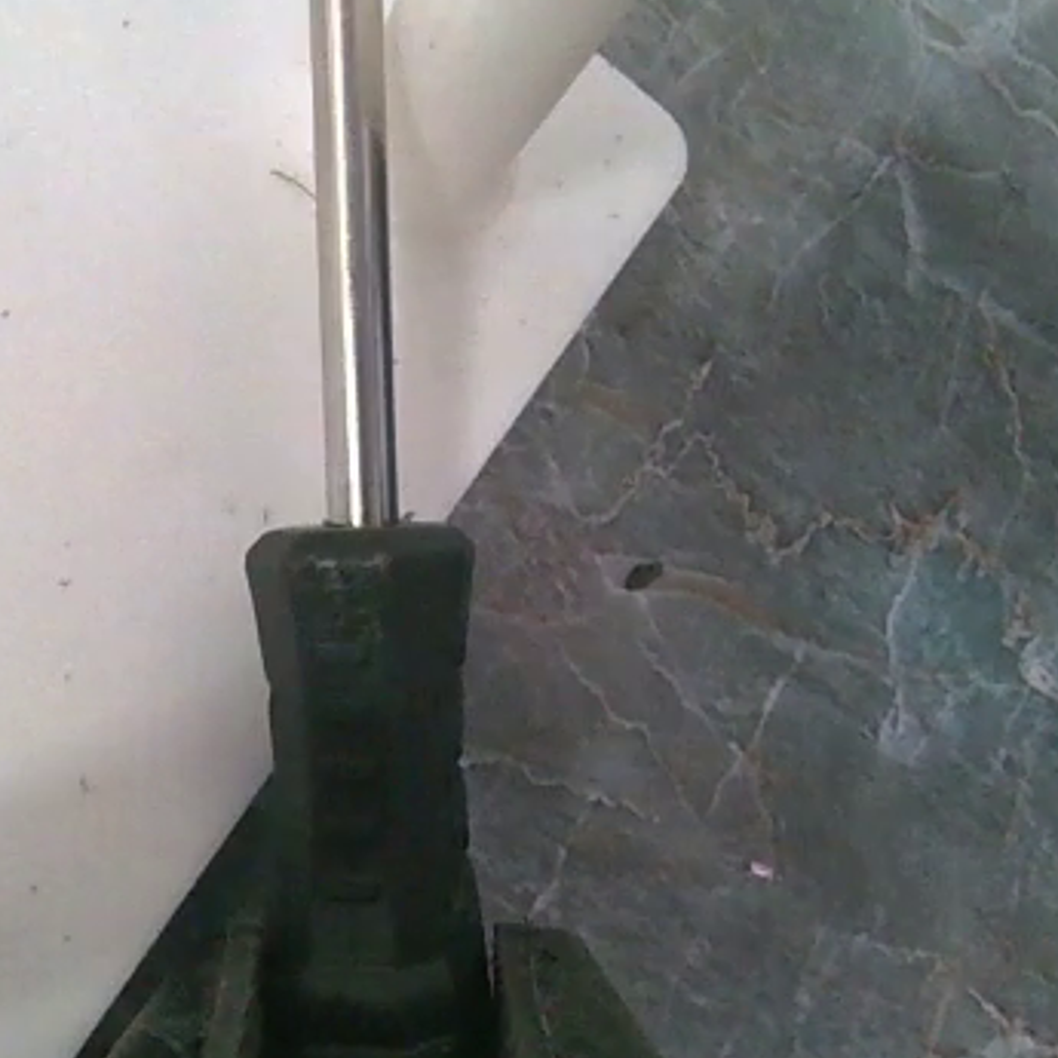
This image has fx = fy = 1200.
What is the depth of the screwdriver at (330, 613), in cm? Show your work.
Actual size: about 1.5 cm
Edge pixels: (256, 615), (468, 611)
Apparent size = sqrt((468 - 256)^2 + (615 - 611)^2) = 212 px
Distance from the camera = focal length * actual size / apparent size = 1200 * 1.5 / 212 = 8.5 cm
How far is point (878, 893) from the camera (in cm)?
11.9
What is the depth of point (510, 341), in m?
0.117
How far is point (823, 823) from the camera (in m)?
0.118
